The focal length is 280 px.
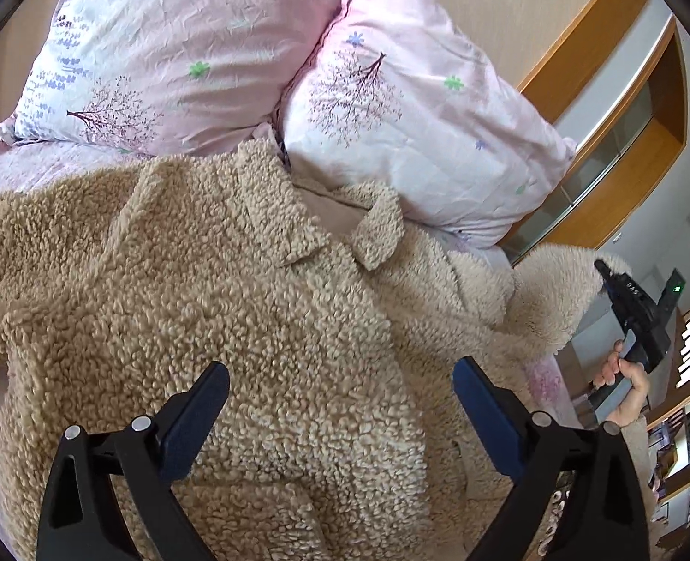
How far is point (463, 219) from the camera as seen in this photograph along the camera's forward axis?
18.56 inches

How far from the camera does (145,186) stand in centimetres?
19.9

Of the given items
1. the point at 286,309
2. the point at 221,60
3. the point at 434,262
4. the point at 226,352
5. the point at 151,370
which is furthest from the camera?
the point at 434,262

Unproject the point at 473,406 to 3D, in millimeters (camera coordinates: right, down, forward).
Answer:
(47, 46, 90)

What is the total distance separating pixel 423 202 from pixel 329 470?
1.285 feet

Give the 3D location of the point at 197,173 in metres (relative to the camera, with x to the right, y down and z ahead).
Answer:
(-0.148, -0.108, 0.247)

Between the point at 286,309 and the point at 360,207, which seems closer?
the point at 286,309

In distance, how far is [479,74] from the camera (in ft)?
0.835

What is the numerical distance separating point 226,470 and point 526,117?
48.9 cm

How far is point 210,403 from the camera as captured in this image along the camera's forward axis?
89 mm

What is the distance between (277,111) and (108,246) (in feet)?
0.970

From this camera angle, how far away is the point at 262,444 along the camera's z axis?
13.4cm

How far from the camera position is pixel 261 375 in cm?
15.8

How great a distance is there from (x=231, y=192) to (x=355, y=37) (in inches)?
9.65

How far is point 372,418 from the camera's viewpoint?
16.1 centimetres

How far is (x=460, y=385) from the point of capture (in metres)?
0.102

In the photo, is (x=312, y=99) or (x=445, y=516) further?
(x=312, y=99)

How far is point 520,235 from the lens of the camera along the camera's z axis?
1.384 meters

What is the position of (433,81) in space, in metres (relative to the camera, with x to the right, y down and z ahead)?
(0.108, -0.240, 0.272)

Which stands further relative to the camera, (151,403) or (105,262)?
(105,262)

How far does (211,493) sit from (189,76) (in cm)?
37.3

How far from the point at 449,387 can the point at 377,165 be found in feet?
0.964

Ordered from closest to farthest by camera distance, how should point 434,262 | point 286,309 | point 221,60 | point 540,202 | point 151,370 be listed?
point 151,370
point 286,309
point 221,60
point 434,262
point 540,202
